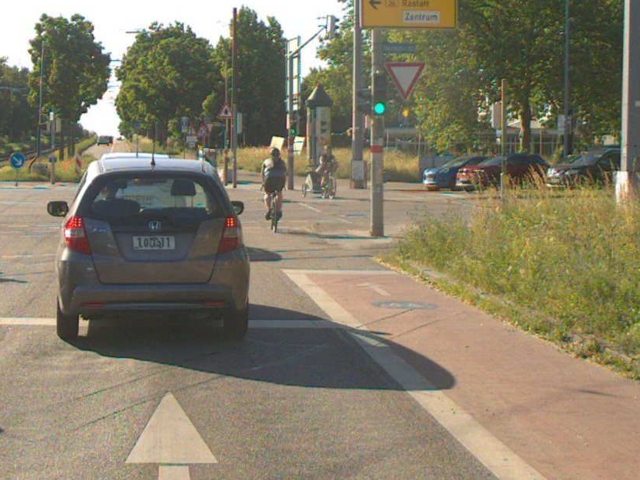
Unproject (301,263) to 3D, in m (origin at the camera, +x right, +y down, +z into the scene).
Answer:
(-0.29, 0.33, 18.81)

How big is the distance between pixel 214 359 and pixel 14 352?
1625 millimetres

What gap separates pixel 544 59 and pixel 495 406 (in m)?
63.5

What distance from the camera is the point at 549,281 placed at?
12.5 m

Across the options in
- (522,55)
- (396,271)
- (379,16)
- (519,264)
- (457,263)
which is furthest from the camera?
(522,55)

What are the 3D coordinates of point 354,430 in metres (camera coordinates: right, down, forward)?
(0.19, 1.06, 7.48)

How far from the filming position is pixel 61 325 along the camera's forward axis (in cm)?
1034

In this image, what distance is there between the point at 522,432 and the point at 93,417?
8.46 feet

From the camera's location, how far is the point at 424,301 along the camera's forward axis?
14.1m

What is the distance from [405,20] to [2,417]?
18642 millimetres

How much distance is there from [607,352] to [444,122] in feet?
211

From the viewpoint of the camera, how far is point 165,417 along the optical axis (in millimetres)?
7576

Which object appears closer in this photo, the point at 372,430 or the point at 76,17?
the point at 372,430

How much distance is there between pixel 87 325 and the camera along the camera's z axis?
10.5 meters

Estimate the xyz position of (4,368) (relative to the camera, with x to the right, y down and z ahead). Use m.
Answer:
(-2.33, 0.91, 9.14)

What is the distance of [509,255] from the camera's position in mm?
14894

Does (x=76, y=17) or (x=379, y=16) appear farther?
(x=76, y=17)

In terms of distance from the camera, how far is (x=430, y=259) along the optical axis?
17.6 m

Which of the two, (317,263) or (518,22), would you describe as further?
(518,22)

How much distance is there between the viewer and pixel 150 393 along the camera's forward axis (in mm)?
8346

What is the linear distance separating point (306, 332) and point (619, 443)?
4.44 metres

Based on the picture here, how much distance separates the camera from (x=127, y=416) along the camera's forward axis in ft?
25.0

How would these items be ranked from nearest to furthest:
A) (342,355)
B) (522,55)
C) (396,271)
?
(342,355) < (396,271) < (522,55)
